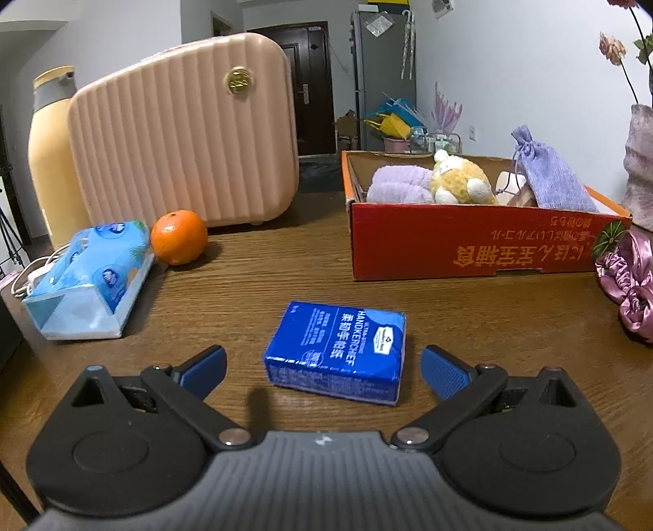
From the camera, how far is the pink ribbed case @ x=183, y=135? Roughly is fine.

29cm

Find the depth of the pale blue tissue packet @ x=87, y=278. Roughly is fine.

19cm

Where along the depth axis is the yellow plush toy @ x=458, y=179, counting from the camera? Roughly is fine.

22cm

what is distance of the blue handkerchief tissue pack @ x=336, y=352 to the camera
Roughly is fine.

16cm

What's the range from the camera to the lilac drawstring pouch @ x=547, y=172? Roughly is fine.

23cm

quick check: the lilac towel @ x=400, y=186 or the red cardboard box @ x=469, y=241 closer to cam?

The red cardboard box

